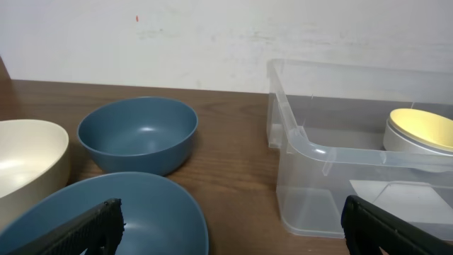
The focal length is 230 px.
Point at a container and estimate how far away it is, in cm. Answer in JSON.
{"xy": [334, 101], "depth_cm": 44.1}
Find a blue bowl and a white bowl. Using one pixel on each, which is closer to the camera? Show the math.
Blue bowl: at (136, 133), depth ≈ 40.1 cm
White bowl: at (33, 139), depth ≈ 33.3 cm
Depths: 33.3 < 40.1
Closer to the camera: white bowl
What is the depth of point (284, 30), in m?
0.525
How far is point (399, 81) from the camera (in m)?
0.418
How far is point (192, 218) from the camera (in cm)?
22.9
